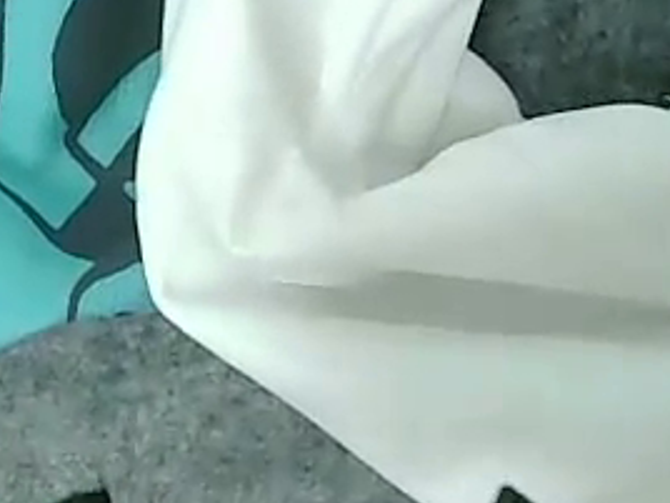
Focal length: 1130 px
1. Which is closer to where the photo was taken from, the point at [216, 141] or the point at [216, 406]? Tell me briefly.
The point at [216, 141] is in front.
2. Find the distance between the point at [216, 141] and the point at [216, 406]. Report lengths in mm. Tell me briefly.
Roughly 72 mm in a straight line.
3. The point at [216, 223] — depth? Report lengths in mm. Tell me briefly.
Maybe 183 mm.
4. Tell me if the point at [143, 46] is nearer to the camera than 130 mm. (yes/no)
No
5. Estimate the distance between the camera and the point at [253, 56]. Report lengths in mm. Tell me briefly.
The depth is 179 mm.
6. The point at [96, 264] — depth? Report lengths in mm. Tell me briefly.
Its depth is about 196 mm.
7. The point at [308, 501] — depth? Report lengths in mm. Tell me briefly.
232 mm.
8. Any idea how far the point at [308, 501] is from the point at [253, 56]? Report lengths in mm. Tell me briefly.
About 98 mm apart.
